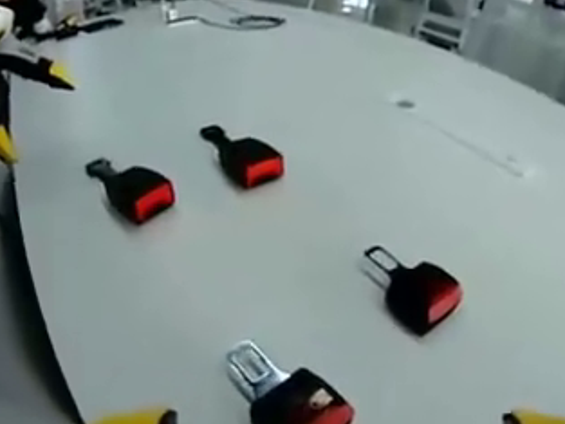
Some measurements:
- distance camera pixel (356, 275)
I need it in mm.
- 314 millimeters
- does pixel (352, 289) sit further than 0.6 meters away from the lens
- no
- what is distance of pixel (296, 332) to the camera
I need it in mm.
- 267 millimeters
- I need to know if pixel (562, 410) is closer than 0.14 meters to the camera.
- no
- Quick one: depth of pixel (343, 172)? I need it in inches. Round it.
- 17 inches
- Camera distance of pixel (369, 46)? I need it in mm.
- 993 millimeters
